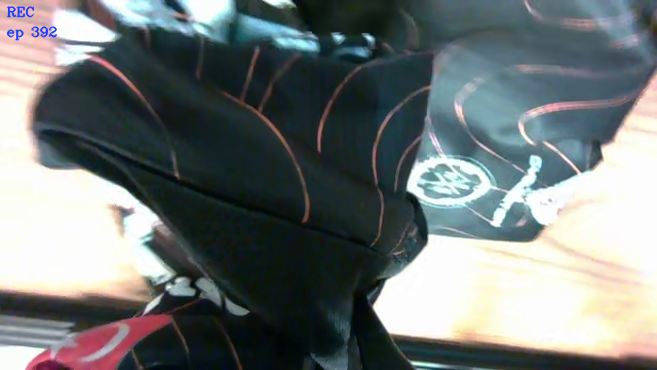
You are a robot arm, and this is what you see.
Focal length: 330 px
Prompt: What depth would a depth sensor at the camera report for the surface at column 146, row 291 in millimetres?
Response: around 290 mm

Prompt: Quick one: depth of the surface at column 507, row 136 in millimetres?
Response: around 173 mm

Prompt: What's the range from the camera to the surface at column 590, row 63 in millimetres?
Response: around 152 mm

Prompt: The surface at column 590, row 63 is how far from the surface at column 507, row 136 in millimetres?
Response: around 46 mm

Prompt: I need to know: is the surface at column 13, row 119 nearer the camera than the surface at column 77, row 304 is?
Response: yep

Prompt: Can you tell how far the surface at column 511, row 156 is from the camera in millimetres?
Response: around 180 mm

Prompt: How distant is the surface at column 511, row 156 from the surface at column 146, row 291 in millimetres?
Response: around 302 mm

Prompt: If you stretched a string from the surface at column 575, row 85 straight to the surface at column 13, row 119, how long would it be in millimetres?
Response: around 301 mm

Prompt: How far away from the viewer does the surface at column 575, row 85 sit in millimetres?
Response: around 157 mm

